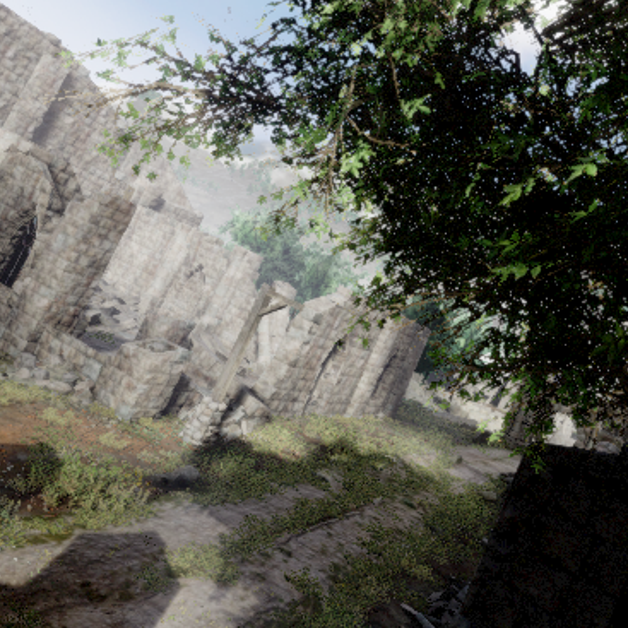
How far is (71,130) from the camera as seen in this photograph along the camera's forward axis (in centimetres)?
3305

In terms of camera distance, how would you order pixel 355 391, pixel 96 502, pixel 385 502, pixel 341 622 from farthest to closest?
pixel 355 391 → pixel 385 502 → pixel 96 502 → pixel 341 622

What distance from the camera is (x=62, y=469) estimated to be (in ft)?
36.4

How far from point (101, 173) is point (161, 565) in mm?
30508

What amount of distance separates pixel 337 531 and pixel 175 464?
427 cm

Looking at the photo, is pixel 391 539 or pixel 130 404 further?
pixel 130 404

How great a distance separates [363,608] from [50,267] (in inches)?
542

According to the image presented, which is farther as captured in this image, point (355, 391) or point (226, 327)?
point (226, 327)

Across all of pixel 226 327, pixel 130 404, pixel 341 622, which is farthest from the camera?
pixel 226 327

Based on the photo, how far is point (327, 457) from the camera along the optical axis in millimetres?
19935

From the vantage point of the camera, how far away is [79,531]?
10.1 metres

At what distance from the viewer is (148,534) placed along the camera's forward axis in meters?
10.7

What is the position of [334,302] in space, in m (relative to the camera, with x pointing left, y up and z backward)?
(-1.00, 0.56, -23.55)

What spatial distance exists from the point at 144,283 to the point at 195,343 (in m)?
15.4

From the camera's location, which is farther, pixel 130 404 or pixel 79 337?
pixel 79 337

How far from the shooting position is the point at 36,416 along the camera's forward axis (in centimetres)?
1425

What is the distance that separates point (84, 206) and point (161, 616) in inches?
531

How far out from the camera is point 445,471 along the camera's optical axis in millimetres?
24740

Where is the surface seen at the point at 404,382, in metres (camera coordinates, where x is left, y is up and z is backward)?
(-5.57, -4.02, -32.77)

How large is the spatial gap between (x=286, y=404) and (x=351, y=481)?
581 centimetres

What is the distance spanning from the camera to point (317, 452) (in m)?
20.2

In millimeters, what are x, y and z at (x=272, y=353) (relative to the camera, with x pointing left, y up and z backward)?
(2018, -2049, -31111)

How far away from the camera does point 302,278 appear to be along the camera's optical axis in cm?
3910
